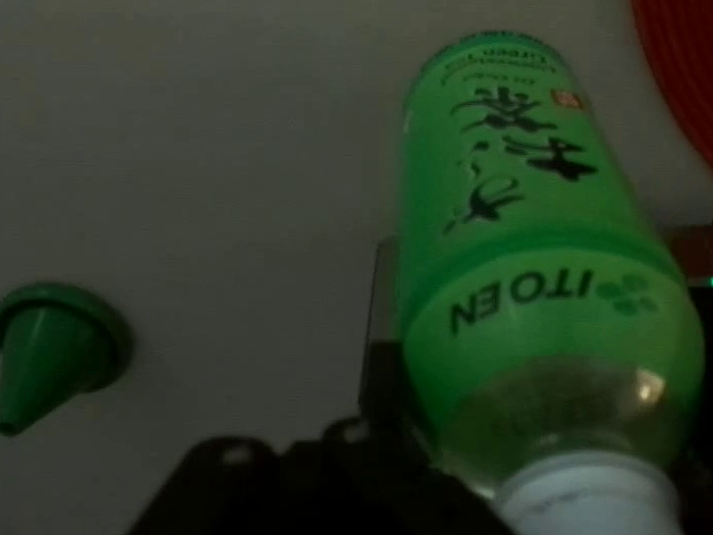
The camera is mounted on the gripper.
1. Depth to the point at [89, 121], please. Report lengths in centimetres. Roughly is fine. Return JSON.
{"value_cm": 34}
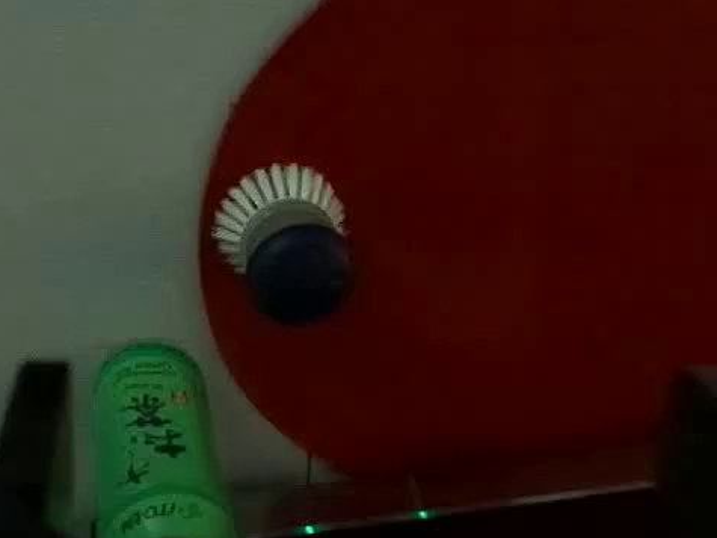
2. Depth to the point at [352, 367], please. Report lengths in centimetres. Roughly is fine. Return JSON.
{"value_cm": 68}
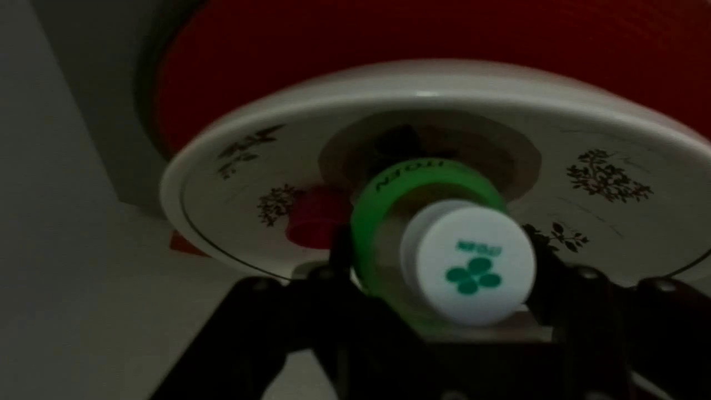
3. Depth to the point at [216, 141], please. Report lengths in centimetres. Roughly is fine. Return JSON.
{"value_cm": 17}
